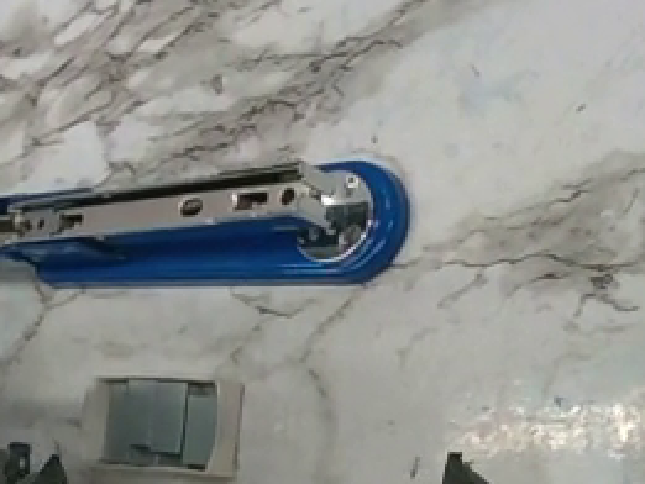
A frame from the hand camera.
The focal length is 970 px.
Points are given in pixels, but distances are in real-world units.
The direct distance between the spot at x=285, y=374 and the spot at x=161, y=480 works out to 59 millimeters.
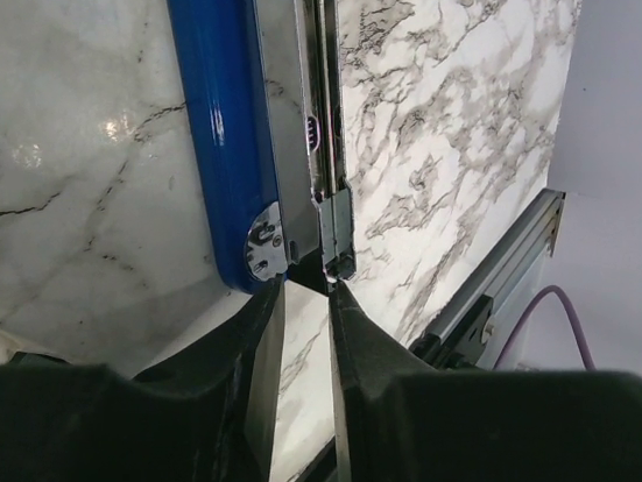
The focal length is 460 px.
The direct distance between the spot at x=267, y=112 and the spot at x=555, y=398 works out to 109 millimeters.
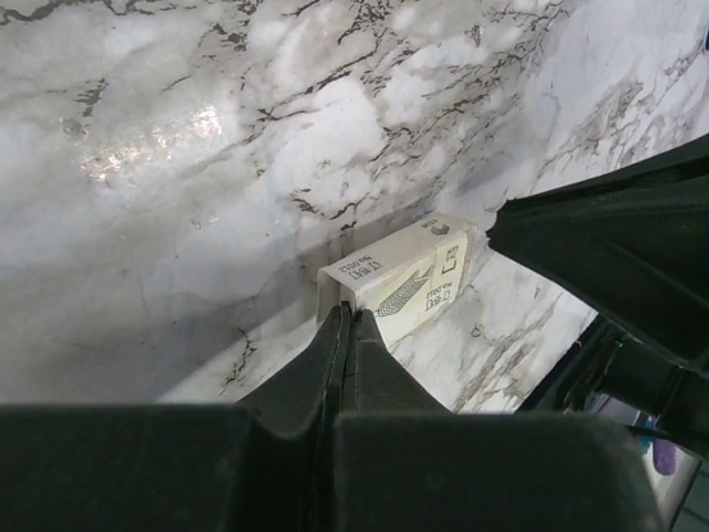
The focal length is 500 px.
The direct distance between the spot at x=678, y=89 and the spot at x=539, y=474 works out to 453 millimeters.
